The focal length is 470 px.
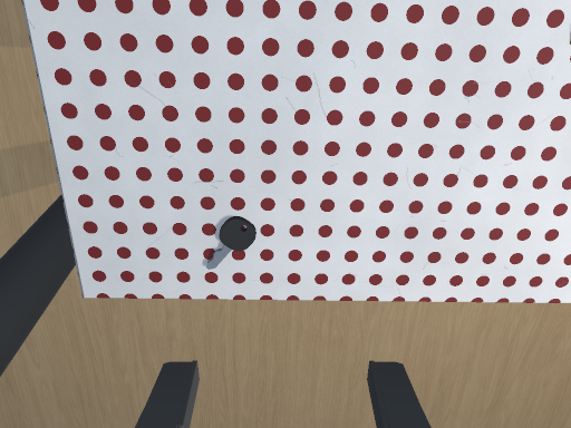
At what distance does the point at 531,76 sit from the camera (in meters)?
0.224

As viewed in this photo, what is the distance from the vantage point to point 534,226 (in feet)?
0.862

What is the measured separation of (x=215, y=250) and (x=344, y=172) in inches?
3.32

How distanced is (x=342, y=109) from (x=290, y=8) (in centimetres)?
5.3

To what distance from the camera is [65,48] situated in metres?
0.213

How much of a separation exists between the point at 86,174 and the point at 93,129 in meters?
0.025

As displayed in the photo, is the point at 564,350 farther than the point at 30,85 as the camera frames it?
Yes

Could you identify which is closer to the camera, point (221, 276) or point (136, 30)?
point (136, 30)

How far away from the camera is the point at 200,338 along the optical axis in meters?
1.522

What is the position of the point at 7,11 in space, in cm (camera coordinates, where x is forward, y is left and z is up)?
(106.4, 63.3, 46.0)

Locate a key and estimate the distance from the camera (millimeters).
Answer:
(233, 239), 257 millimeters

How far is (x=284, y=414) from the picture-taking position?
5.565ft

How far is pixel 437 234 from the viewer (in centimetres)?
26.4

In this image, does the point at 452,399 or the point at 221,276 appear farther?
the point at 452,399

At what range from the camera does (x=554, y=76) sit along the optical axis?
0.224 m

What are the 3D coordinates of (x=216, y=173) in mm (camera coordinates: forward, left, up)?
(243, 36, 21)

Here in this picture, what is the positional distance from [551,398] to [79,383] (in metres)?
1.672

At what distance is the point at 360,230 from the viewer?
26.1cm
